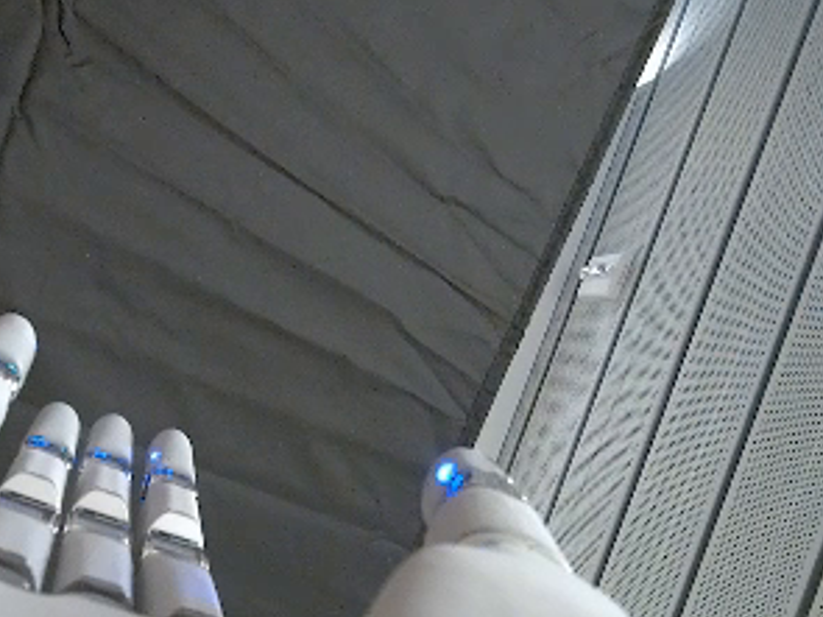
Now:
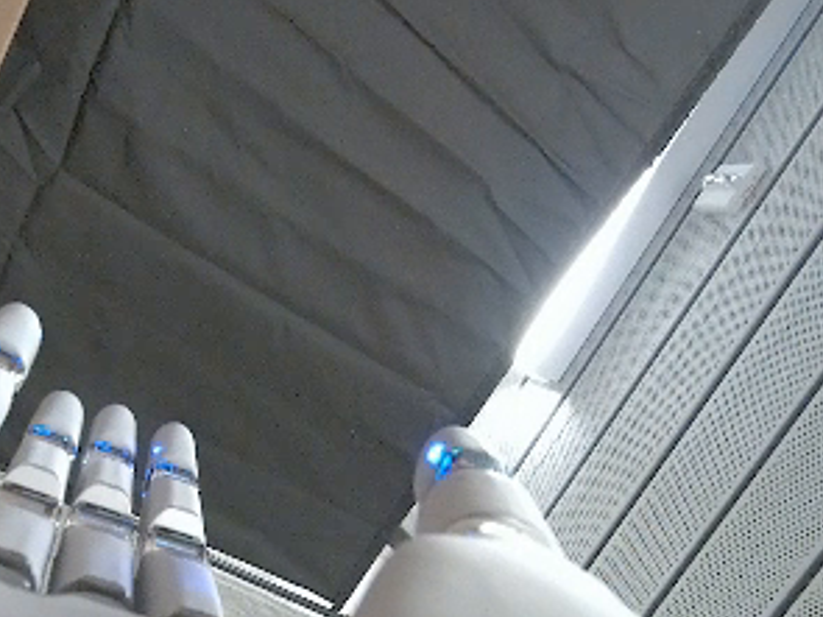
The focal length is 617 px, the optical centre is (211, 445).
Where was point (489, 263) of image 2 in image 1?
[414, 393]
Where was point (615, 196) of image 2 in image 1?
[520, 312]
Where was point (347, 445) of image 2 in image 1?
[300, 605]
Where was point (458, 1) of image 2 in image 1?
[337, 150]
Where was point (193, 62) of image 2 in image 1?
[74, 239]
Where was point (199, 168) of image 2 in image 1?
[95, 344]
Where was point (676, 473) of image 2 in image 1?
[627, 557]
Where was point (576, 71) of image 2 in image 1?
[460, 200]
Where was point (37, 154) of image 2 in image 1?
out of view
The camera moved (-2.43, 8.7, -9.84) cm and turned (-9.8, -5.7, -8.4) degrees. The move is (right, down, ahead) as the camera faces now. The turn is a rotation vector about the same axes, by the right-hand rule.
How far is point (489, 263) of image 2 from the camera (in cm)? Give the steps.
Same point in image 1: (414, 393)
Lens distortion: small, but non-square pixels can throw off triangulation
Depth ~ 96.5 cm
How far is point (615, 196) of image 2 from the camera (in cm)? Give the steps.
Same point in image 1: (520, 312)
Lens distortion: small, but non-square pixels can throw off triangulation
Depth ~ 95.8 cm
